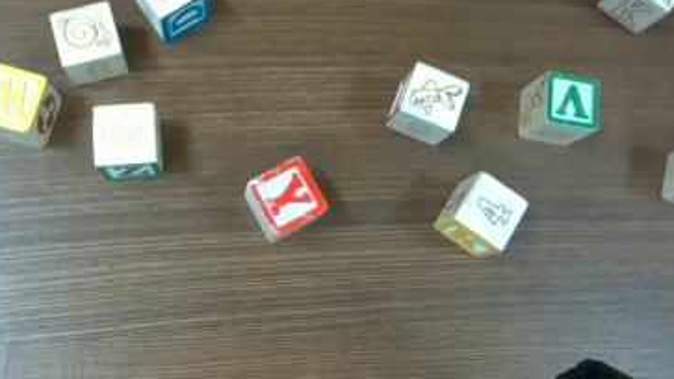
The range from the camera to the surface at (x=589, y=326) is 33.8 centimetres.
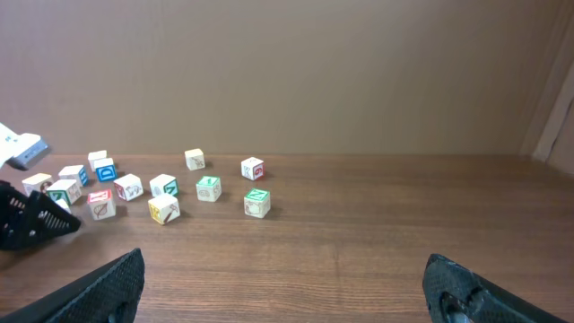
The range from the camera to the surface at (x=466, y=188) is 50.4 centimetres.
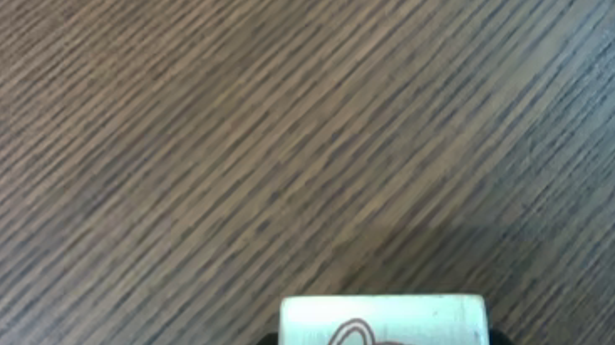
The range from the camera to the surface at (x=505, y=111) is 11.1 centimetres.
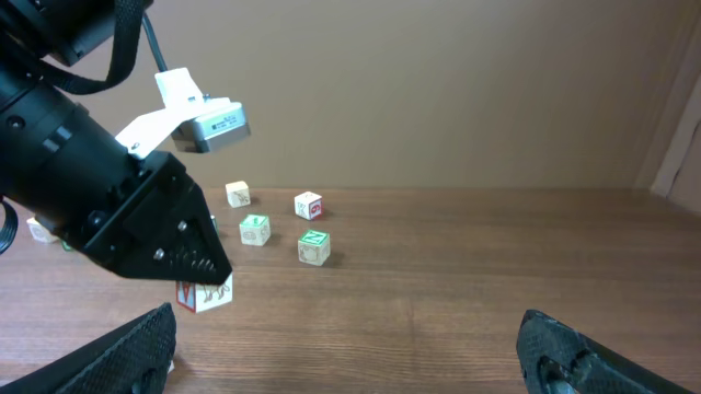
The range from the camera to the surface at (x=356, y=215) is 54.7 centimetres.
